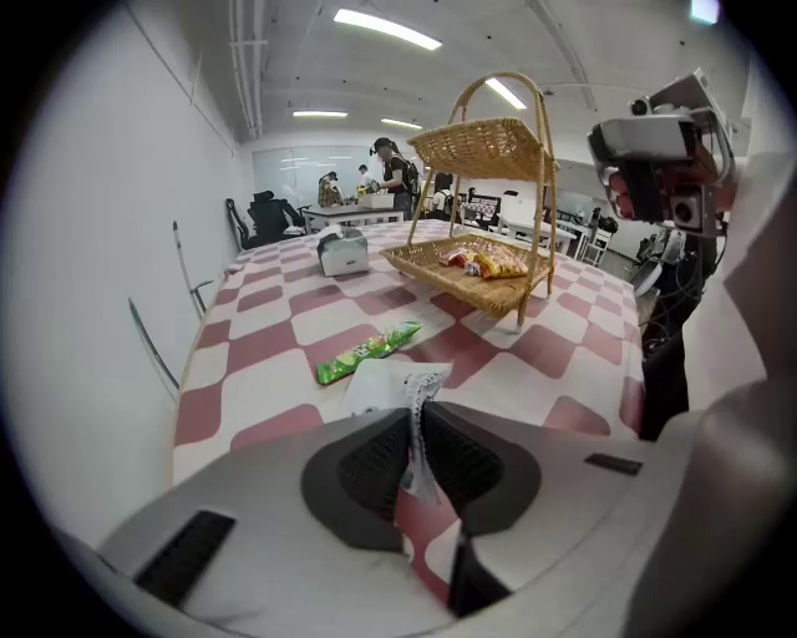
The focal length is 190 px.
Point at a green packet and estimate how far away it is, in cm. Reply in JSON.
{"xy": [366, 353], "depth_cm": 16.6}
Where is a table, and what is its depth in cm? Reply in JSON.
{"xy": [262, 337], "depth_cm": 19.5}
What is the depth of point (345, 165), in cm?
400.1
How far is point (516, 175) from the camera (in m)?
0.191
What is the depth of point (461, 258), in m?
0.344
